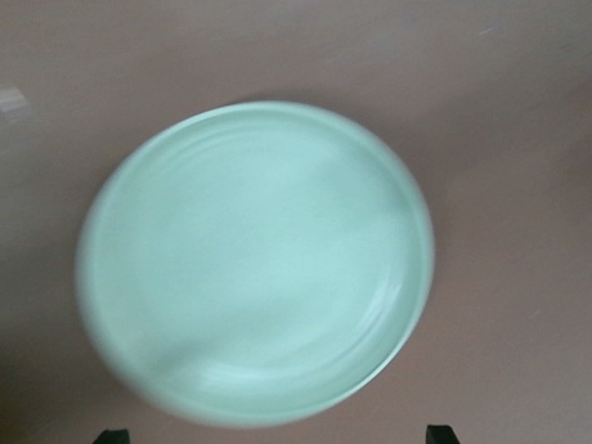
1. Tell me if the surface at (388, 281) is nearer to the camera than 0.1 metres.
No
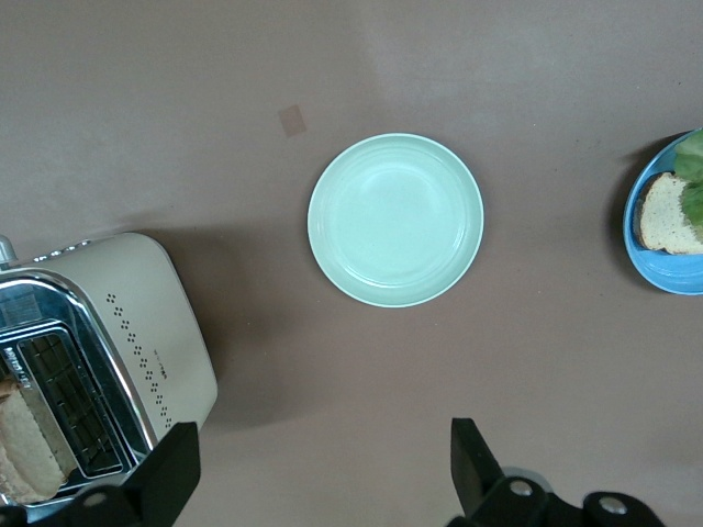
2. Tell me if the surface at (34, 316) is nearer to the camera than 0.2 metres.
No
